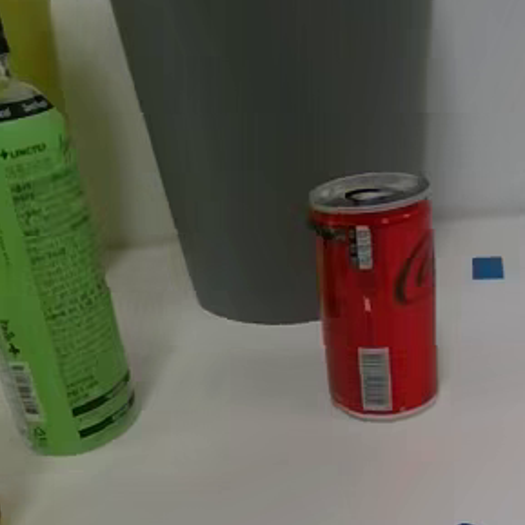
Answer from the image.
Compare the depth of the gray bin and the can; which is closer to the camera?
The can
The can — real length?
Roughly 114 mm
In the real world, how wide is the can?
Roughly 50 mm
